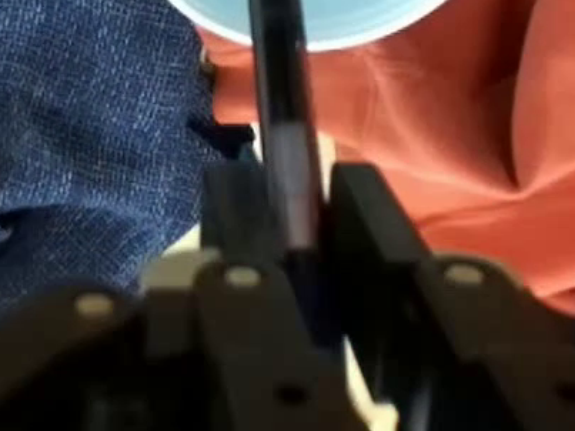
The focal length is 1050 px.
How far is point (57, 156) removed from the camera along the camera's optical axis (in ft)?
1.377

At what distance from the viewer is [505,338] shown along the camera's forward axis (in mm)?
121

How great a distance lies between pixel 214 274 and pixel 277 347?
0.023 metres

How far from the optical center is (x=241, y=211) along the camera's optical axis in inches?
5.90

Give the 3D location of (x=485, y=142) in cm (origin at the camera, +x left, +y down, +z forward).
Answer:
(-7.2, -2.8, 41.0)

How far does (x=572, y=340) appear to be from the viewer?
0.404ft

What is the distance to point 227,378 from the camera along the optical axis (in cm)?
10.3

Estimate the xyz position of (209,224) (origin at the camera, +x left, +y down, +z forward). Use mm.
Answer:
(12, 1, 156)

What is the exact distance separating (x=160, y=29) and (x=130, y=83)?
26 millimetres

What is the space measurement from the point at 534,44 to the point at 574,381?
0.984 ft

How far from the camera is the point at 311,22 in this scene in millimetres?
308

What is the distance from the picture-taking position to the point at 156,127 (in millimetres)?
424

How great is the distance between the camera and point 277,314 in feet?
0.399

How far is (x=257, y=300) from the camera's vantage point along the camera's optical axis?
12.5 cm

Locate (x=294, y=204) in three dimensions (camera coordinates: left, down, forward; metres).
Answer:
(-0.001, -0.002, 0.164)
